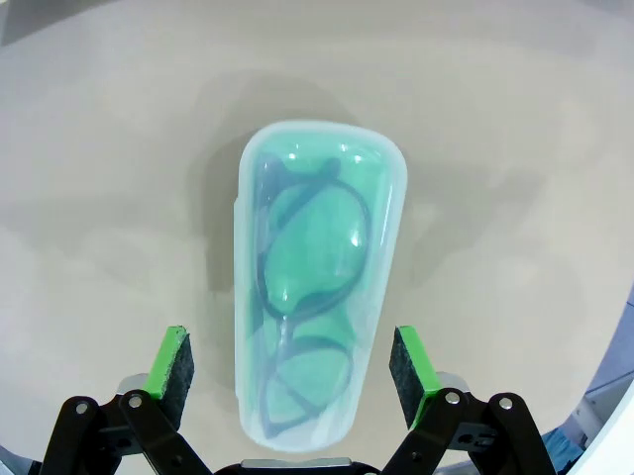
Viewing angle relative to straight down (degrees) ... 23 deg
